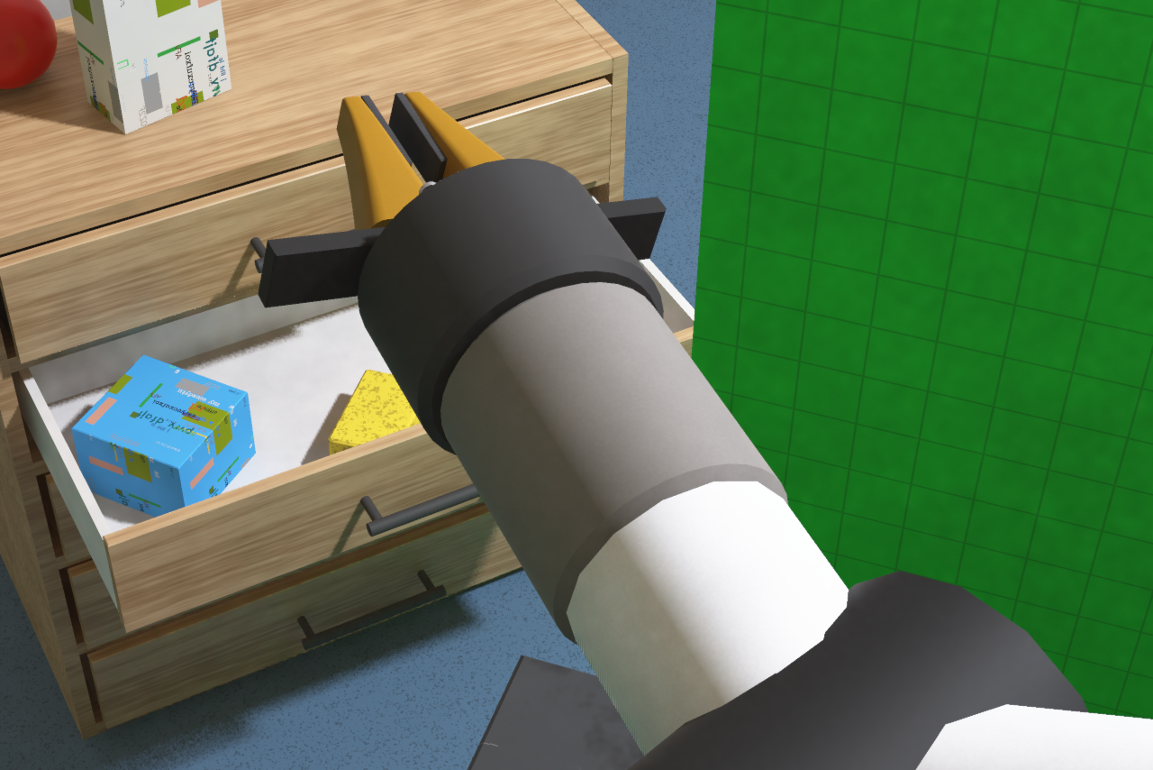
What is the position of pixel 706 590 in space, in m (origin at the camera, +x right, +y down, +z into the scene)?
(0.026, 0.041, 0.398)

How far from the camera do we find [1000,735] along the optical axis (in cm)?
36.2

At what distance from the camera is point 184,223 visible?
59.46 inches

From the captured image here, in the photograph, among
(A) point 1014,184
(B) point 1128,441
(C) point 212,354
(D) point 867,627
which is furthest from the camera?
(C) point 212,354

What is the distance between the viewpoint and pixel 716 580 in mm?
399

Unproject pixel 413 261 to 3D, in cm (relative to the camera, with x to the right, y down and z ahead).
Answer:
(-3.8, -2.9, 46.5)

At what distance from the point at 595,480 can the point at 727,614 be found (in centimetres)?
4.4

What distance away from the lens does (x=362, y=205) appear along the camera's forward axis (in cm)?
49.8

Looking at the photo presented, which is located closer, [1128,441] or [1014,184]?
[1014,184]

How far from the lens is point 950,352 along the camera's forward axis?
0.994 metres

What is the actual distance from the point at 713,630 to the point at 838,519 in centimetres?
71.3

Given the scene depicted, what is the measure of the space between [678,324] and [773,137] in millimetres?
704

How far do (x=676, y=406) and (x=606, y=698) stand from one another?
14.41 inches

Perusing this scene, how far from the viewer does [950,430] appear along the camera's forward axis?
3.371 feet

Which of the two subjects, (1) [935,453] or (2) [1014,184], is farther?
(1) [935,453]

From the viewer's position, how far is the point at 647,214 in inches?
20.37

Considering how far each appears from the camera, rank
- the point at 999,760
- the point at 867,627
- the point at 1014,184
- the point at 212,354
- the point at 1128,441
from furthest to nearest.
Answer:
the point at 212,354 > the point at 1128,441 > the point at 1014,184 > the point at 867,627 > the point at 999,760

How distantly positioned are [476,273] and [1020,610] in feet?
2.333

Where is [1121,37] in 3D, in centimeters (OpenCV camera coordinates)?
(23.3, -14.8, 85.2)

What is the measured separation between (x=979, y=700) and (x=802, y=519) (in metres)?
0.734

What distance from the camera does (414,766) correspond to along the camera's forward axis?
1.813 metres

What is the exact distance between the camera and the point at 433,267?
1.510 ft

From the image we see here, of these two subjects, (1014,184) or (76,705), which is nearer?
(1014,184)
